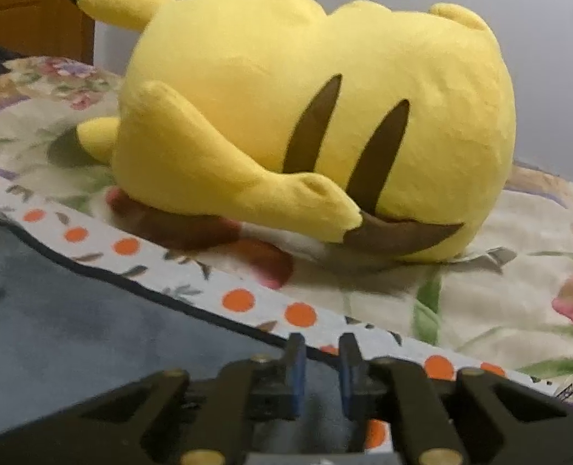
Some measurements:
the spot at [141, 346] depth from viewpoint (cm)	21.0
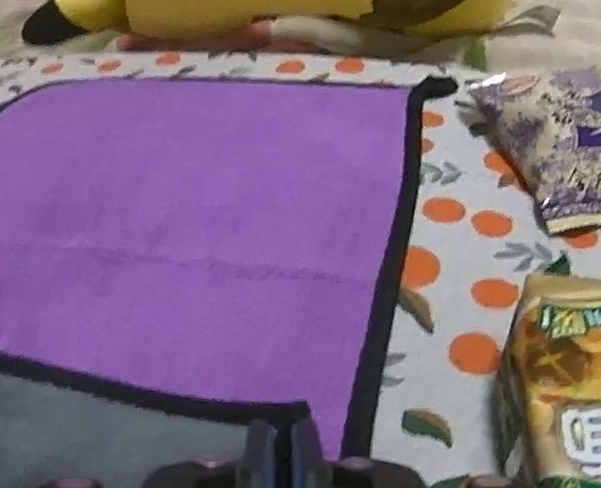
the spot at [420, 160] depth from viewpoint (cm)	33.5
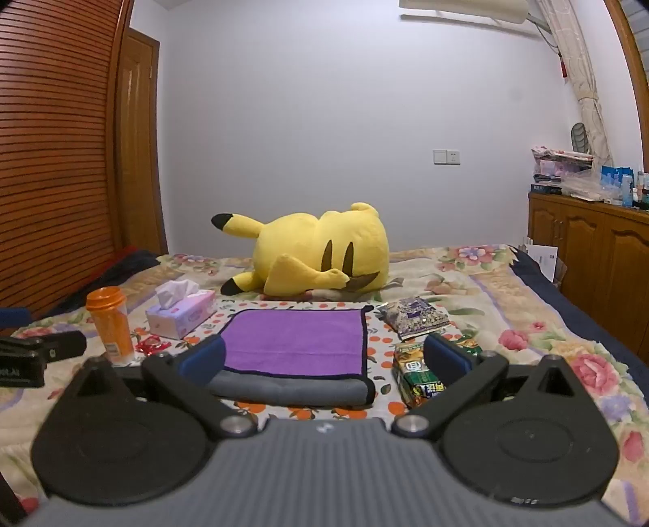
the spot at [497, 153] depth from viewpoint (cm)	161.4
